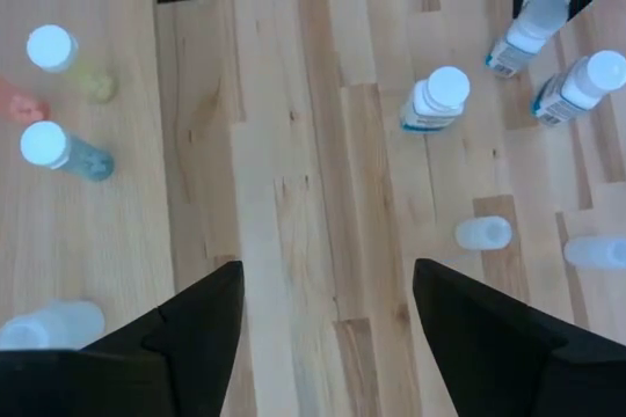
To aim the arm at the all-white bottle @ (539, 22), jog it 222 mm to the right and 105 mm up.
To aim the arm at the white bottle @ (434, 108), jog it 122 mm to the right and 27 mm up.
Ignoring sideways offset, the all-white bottle @ (539, 22) is ahead of the fingertips along the gripper's axis by 299 mm.
